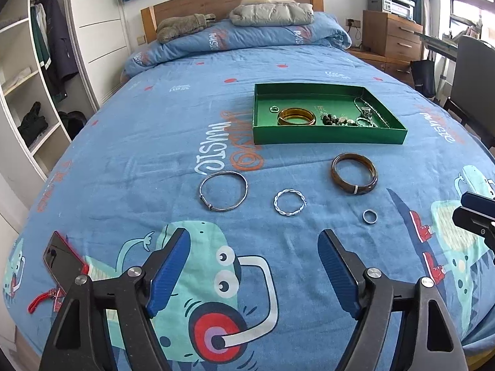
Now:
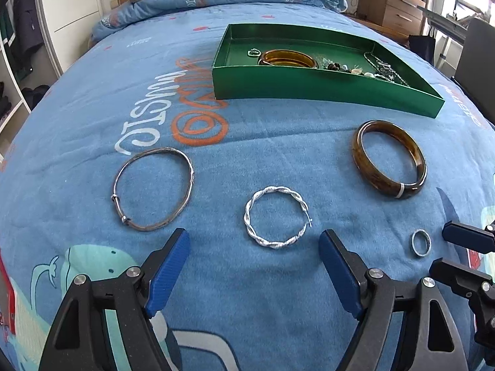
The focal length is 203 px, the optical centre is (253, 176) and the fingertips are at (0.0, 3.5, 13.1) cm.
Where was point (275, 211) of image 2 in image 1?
[288, 200]
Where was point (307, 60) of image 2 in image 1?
[309, 115]
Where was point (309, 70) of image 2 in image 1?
[309, 126]
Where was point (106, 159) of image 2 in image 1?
[190, 176]
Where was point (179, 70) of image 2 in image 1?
[225, 121]
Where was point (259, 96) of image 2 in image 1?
[279, 142]
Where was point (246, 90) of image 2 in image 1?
[272, 139]
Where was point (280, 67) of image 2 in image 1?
[291, 124]
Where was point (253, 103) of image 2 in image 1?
[276, 146]
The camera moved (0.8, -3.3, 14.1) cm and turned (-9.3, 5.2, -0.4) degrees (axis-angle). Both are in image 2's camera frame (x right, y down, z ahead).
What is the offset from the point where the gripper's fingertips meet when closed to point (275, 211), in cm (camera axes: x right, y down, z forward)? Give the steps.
In image 1: (288, 200)
Lens distortion: small
Corrected for the turn = (288, 200) rotated by (9.3, -5.2, 0.4) degrees = (269, 167)
Shift in y = 167 - 211 = -44 px
Pixels from centre = 167 - 176 = -9 px
Depth = (focal length * move down - pixels from centre * move ahead) / shift = (203 * (-3.3) - (-9) * 14.1) / (-44) = (-669.9 - (-126.9)) / (-44) = -543 / (-44) = 12.3 cm
Right of the camera = (x - centre x) * depth / focal length = (275 - 253) * 12.3 / 203 = 1.3 cm
Down from the camera = (y - centre y) * depth / focal length = (211 - 176) * 12.3 / 203 = 2.1 cm
Offset = (right, down, depth) - fingertips = (1.3, 2.1, 12.3) - (0.0, 3.5, 13.1) = (1.3, -1.4, -0.8) cm
Between the fingers? maybe
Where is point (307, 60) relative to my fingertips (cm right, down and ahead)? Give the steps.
In image 1: (309, 115)
Lens distortion: too large to triangulate
Depth by eye: about 22.6 cm
Right of the camera: about 7.0 cm
Down from the camera: about -15.0 cm
Offset = (right, down, depth) - fingertips = (7.0, -15.0, 22.6) - (0.0, 3.5, 13.1) = (7.0, -18.5, 9.5) cm
Between the fingers? no
